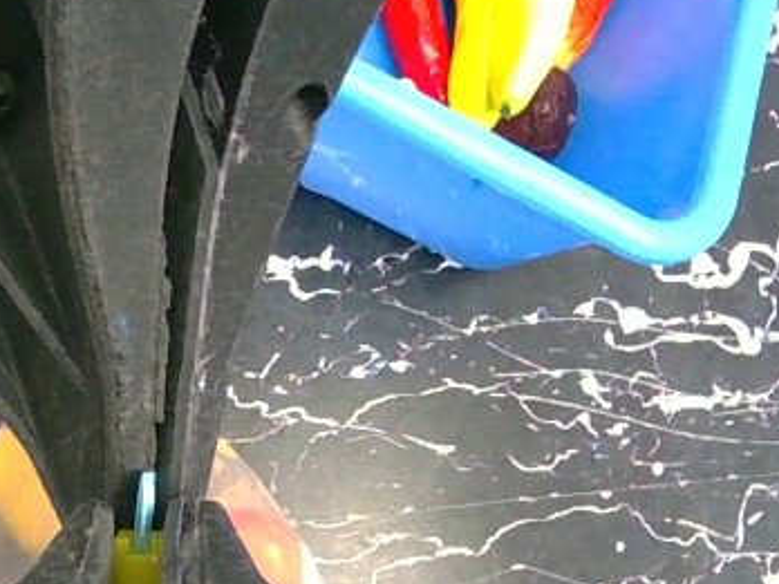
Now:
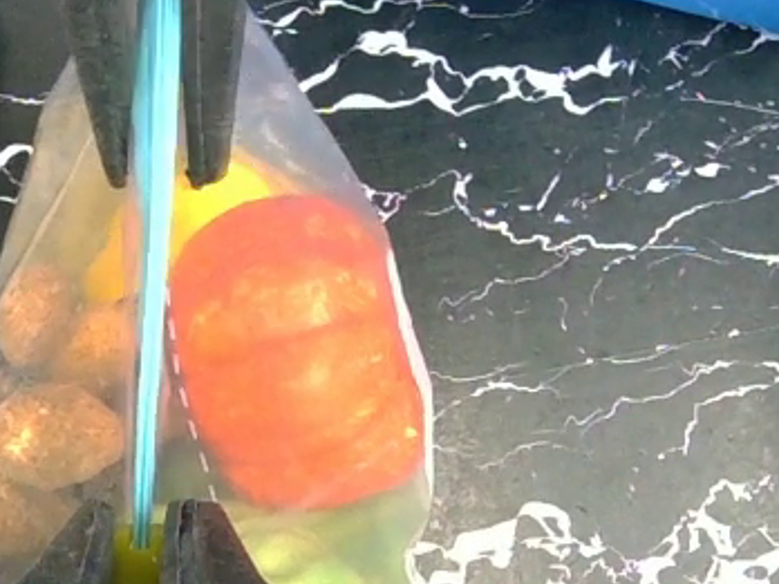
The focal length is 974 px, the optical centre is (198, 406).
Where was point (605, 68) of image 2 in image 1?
[326, 263]
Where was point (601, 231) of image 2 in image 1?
[311, 406]
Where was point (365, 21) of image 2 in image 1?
hidden
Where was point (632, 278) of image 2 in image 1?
[332, 451]
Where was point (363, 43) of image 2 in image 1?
hidden
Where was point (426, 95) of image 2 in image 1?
hidden
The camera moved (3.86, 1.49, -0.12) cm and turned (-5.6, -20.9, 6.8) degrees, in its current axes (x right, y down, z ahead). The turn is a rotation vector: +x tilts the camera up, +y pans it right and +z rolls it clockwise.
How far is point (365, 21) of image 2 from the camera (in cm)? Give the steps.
Same point in image 1: hidden, so can't triangulate
Estimated depth ~ 42.3 cm
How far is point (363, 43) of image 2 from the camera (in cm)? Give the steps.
Same point in image 1: hidden, so can't triangulate
Estimated depth ~ 42.2 cm
